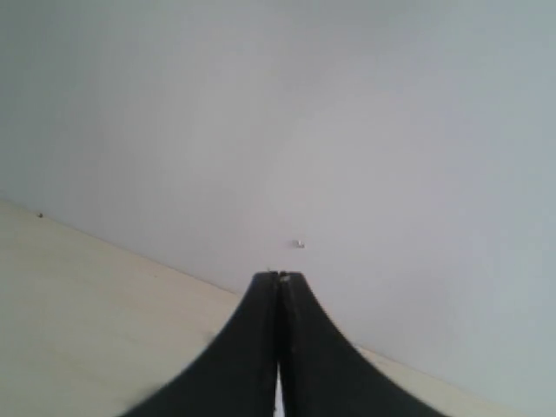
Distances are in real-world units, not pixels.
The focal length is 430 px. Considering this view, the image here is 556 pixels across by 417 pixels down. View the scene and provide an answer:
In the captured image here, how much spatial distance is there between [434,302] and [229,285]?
0.349 metres

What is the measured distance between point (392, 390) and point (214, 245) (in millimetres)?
634

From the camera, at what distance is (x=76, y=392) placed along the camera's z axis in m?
0.391

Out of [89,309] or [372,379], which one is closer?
[372,379]

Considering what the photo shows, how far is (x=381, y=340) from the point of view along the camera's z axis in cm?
74.8

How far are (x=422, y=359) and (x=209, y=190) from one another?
48.0cm

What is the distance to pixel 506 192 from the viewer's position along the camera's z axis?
67.9cm

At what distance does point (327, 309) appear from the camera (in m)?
0.727

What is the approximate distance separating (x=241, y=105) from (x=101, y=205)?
0.264 metres

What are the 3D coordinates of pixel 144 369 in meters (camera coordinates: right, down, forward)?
(-0.139, 0.190, 0.456)

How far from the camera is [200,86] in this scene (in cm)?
61.3

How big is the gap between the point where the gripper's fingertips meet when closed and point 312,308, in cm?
2.7

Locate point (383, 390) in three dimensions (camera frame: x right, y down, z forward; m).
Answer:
(0.016, 0.030, 0.065)

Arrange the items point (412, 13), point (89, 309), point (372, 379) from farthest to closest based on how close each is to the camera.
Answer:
point (412, 13), point (89, 309), point (372, 379)

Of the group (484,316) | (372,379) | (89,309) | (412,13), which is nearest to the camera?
(372,379)

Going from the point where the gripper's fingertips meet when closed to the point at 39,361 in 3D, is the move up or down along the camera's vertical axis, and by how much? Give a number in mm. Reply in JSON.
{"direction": "down", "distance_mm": 129}

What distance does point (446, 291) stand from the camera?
2.381 ft

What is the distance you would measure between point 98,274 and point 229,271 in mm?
202

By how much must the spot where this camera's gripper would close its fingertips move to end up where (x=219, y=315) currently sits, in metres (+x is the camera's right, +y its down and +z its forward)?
(-0.085, 0.153, 0.508)

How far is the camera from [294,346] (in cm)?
8.0

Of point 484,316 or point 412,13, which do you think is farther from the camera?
point 484,316

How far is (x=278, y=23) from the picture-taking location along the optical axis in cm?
59.2

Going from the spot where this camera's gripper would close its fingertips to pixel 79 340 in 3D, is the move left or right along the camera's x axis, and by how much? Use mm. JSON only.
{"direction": "left", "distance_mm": 207}

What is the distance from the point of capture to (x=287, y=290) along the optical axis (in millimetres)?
102

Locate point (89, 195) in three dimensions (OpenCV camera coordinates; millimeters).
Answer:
(-282, 8, 652)

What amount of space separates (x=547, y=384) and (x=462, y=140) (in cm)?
50.1
